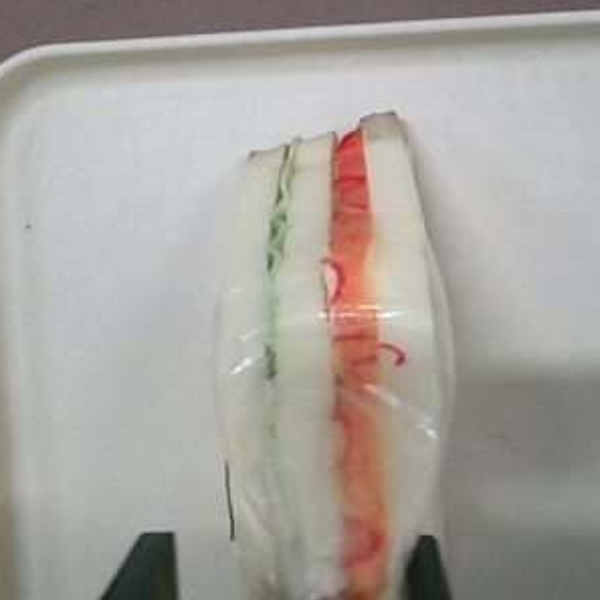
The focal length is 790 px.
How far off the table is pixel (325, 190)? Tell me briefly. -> Measured up from the table, pixel (325, 190) is at 0.032 m.
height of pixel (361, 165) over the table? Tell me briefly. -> Pixel (361, 165) is 0.024 m above the table.
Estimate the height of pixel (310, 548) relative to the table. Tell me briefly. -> Relative to the table, the height of pixel (310, 548) is 0.093 m.
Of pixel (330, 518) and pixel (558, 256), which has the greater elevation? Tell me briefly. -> Of pixel (330, 518) and pixel (558, 256), pixel (330, 518) is higher.
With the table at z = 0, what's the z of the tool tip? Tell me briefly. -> The tool tip's height over the table is 0.078 m.
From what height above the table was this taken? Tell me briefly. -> The camera is 0.234 m above the table.
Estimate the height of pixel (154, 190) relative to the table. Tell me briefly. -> Pixel (154, 190) is 0.000 m above the table.
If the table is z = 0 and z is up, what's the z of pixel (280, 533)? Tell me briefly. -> Measured up from the table, pixel (280, 533) is at 0.089 m.
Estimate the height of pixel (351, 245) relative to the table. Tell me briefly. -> Pixel (351, 245) is 0.048 m above the table.
